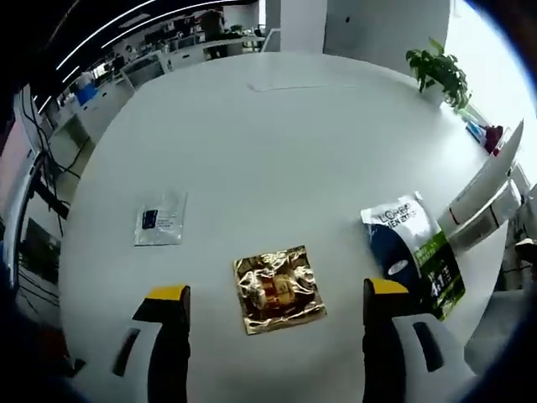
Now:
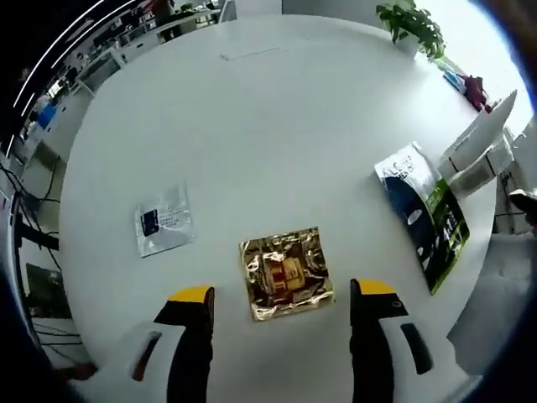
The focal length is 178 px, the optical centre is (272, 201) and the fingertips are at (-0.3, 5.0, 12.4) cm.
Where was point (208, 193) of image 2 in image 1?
[203, 207]
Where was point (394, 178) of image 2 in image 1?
[382, 226]
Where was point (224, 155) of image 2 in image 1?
[226, 178]
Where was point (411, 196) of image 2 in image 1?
[398, 246]
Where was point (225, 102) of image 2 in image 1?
[243, 130]
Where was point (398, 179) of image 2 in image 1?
[387, 227]
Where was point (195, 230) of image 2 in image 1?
[184, 235]
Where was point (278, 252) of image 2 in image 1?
[269, 268]
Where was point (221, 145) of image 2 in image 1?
[226, 168]
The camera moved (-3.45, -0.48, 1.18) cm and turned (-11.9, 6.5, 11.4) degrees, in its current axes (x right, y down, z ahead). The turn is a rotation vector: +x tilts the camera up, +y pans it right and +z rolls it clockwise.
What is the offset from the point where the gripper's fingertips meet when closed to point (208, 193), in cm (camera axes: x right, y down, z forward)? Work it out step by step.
Same point in image 1: (203, 207)
Lens distortion: small
Corrected for the turn = (203, 207) rotated by (11.9, -6.5, -11.4) degrees = (177, 186)
Shift in x = 177 − 208 = -31 px
Pixels from centre = 177 − 272 = -95 px
Depth = (focal length × move right − pixels from centre × move ahead) / shift = (178 × (-3.45) − (-95) × 1.18) / (-31) = (-614.1 − (-112.1)) / (-31) = -502 / (-31) = 16.2 cm
Right of the camera ≈ -6.1 cm
Down from the camera ≈ -0.8 cm
Offset = (right, down, depth) − fingertips = (-6.1, -0.8, 16.2) − (-0.3, 5.0, 12.4) = (-5.8, -5.8, 3.8) cm
Would closing now pinch that exact spot? no
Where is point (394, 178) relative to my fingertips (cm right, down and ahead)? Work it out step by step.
Same point in image 1: (382, 226)
Lens distortion: too large to triangulate
Depth by eye ≈ 15.0 cm
Right of the camera ≈ 12.6 cm
Down from the camera ≈ -2.4 cm
Offset = (right, down, depth) − fingertips = (12.6, -2.4, 15.0) − (-0.3, 5.0, 12.4) = (12.9, -7.4, 2.6) cm
Would closing now pinch that exact spot? no
